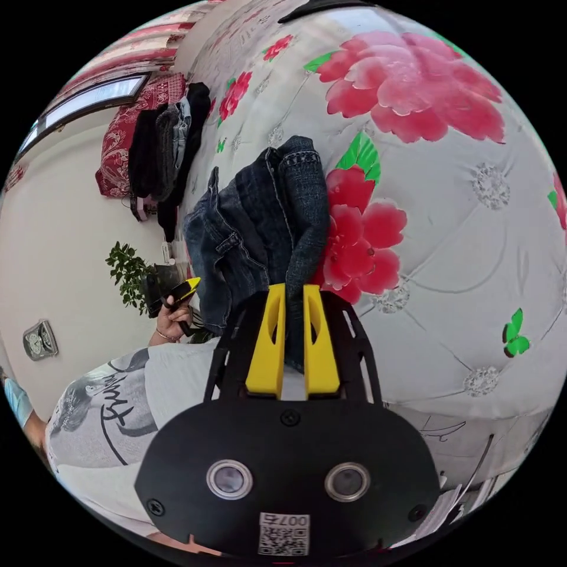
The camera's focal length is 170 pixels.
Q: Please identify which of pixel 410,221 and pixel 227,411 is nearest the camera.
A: pixel 227,411
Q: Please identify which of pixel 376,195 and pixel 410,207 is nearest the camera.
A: pixel 410,207
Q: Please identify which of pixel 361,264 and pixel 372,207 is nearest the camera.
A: pixel 372,207
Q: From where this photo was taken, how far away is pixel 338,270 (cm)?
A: 22 centimetres
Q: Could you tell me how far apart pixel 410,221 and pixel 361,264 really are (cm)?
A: 8 centimetres
